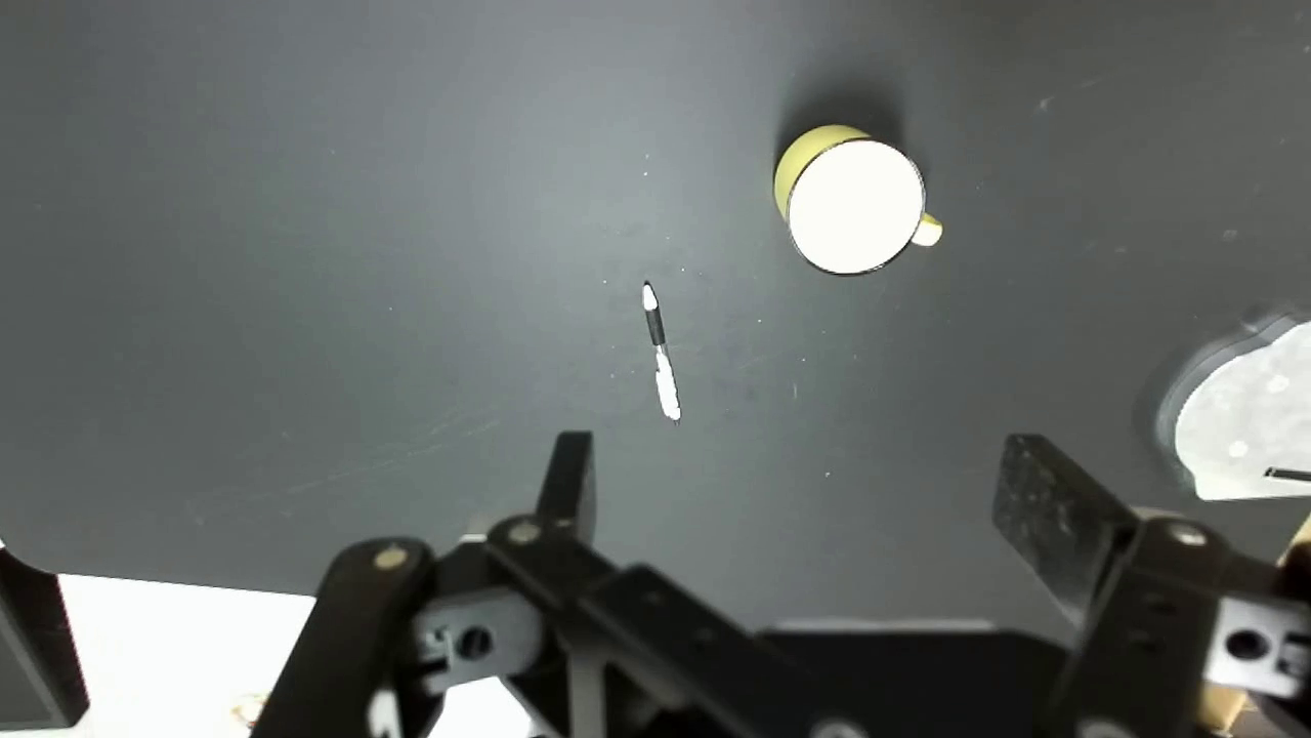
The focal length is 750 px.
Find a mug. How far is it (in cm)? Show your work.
Pixel: (848, 182)
Opposite edges: (821, 128), (881, 265)
Size in pixels = sqrt((881 - 821)**2 + (265 - 128)**2) = 150 px
Physical size ~ 10.8 cm
Distance = focal length * physical size / size in pixels = 750 * 10.8 / 150 = 54.0 cm
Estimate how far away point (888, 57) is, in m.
0.555
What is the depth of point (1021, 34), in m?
0.550
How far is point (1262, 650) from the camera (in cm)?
11.3
